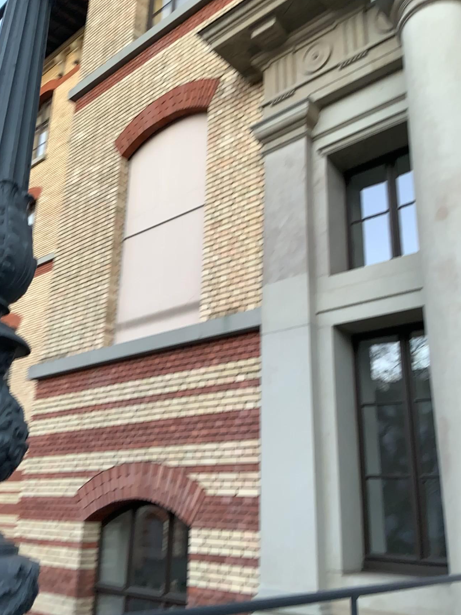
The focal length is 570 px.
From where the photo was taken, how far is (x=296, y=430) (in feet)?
15.7

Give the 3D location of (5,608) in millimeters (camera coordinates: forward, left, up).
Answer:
(938, 367, -492)

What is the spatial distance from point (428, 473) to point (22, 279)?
401 centimetres

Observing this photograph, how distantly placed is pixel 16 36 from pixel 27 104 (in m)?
0.21

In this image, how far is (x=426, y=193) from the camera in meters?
3.76

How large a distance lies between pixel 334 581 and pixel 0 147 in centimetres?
407

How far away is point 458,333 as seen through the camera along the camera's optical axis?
3.31 m

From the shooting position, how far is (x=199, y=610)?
136cm

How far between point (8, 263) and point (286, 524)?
13.1 ft

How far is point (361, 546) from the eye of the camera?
4.57 m

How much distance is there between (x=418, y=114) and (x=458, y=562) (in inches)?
112

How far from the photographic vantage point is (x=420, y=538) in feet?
14.2

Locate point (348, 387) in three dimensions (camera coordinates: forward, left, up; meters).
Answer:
(4.92, -1.01, -0.68)

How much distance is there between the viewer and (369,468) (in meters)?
4.73

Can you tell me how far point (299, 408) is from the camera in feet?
15.9

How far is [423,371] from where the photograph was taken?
15.4 ft

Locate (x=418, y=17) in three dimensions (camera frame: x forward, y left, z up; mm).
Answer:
(4230, -1384, 2134)

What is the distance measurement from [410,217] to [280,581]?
3.11 metres
